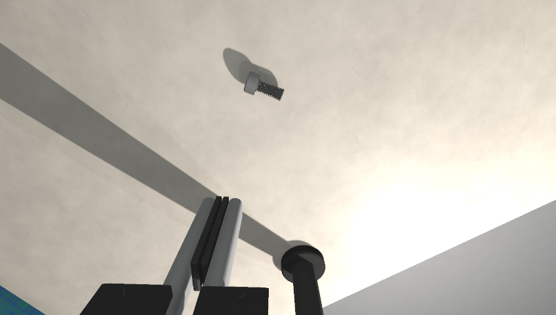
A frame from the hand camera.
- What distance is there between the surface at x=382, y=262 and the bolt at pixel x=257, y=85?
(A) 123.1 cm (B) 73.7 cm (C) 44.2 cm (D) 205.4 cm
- C
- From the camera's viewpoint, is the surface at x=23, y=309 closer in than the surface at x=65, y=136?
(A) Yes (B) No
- B
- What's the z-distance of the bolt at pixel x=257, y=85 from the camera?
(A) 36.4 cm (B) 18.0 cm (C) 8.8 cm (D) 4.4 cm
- A
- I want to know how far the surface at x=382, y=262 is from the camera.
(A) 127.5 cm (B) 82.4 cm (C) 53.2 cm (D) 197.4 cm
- C
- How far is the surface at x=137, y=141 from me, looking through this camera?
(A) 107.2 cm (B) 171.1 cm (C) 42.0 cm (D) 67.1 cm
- C
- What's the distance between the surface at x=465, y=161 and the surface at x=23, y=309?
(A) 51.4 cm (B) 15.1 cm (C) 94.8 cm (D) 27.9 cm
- C
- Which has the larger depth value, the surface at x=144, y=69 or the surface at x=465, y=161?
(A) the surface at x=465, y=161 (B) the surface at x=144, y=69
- A
